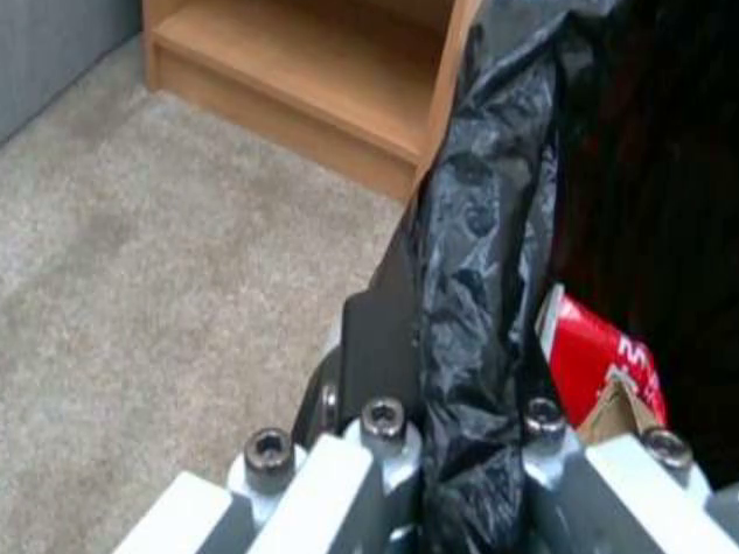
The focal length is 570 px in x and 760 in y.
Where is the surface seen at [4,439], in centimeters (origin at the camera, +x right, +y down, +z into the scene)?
(-29.0, 9.7, 45.0)

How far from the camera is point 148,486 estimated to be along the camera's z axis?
0.451 meters

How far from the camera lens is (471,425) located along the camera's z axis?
9.7 centimetres

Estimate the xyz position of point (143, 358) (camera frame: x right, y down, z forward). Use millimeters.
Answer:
(-206, 56, 520)

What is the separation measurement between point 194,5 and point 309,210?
29.7 centimetres

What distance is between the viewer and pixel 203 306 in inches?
22.51

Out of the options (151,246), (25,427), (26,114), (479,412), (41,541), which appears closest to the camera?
(479,412)

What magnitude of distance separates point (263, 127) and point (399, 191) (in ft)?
0.628

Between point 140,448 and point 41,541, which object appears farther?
point 140,448

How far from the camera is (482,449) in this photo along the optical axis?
0.096 m

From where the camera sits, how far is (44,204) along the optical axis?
607 mm

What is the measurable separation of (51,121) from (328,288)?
1.239 feet

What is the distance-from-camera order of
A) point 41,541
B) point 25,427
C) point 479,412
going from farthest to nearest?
point 25,427 > point 41,541 > point 479,412

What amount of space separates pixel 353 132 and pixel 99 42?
0.361 meters

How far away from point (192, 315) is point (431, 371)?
19.48 inches

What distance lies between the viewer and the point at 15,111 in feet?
2.128

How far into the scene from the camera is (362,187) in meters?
0.739

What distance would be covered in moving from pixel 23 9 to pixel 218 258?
0.977ft

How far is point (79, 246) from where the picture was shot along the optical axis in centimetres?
58.5

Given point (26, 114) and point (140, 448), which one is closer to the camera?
point (140, 448)

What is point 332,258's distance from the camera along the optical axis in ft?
2.127

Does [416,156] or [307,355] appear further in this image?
[416,156]

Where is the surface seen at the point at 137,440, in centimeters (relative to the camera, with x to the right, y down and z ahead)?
(-19.3, 10.2, 47.3)
